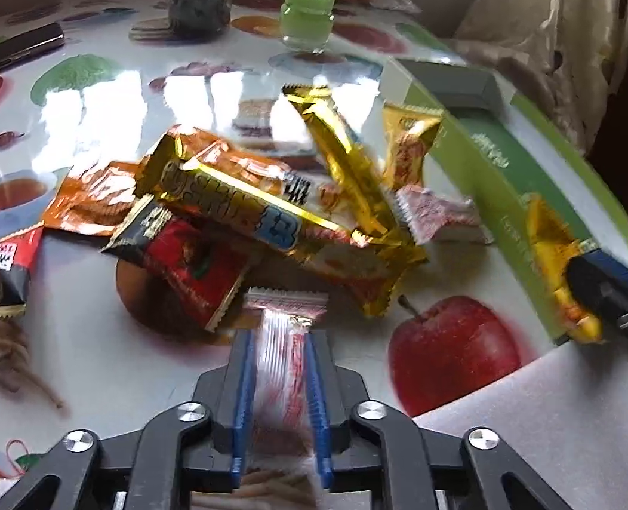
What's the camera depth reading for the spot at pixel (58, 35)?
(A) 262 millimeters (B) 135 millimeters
(A) 262 millimeters
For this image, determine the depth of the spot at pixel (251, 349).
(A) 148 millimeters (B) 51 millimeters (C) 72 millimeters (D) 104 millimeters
(D) 104 millimeters
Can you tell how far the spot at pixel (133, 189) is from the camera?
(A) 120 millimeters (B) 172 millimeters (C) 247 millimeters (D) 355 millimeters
(B) 172 millimeters
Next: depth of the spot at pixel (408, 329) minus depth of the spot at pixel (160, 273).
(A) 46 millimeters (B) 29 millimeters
(B) 29 millimeters
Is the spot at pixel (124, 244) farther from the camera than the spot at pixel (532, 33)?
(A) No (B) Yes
(A) No
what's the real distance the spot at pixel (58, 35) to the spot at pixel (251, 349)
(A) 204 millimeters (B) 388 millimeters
(B) 388 millimeters
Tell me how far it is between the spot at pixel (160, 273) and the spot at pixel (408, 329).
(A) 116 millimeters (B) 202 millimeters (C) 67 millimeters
(A) 116 millimeters
